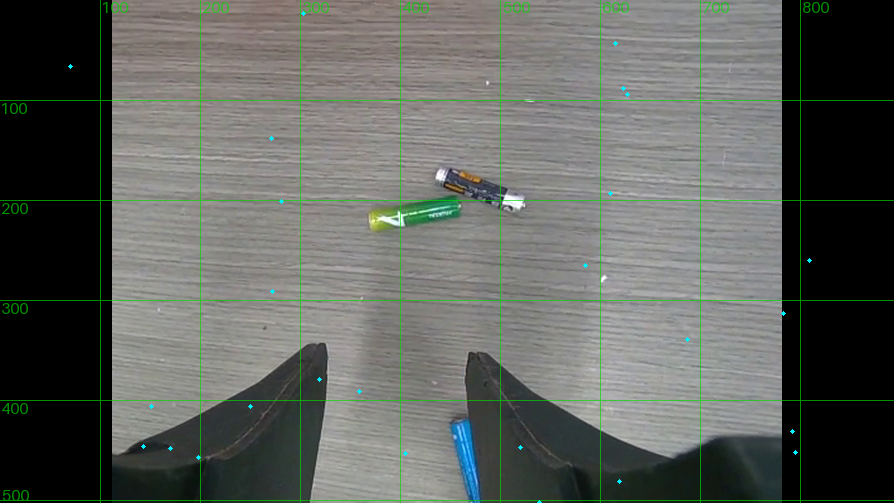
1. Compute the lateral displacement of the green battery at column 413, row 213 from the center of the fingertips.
7mm right
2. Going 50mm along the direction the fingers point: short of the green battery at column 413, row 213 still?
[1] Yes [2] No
1
